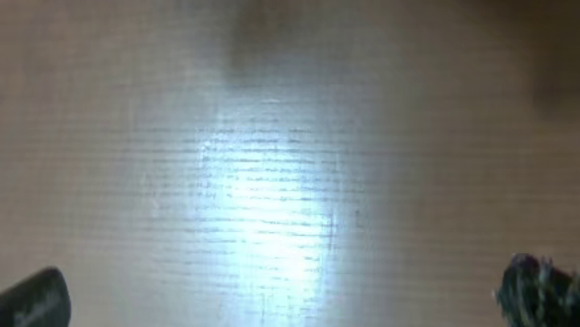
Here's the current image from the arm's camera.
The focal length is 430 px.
[request] Tell me the distance between the camera and the spot at pixel column 480, row 16.
[reply] The estimated depth of the spot at pixel column 480, row 16 from the camera is 4.9 in.
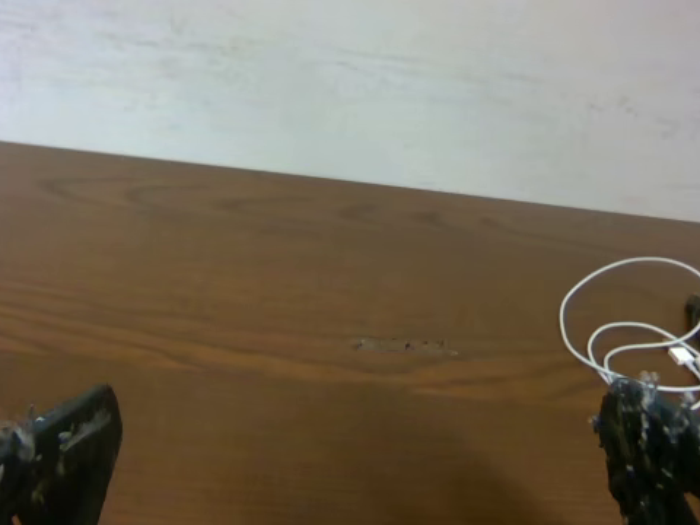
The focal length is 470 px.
[request] Tell me the distance between the camera and the spot at pixel column 518, row 261.
[reply] The estimated depth of the spot at pixel column 518, row 261 from the camera is 19.2 in.
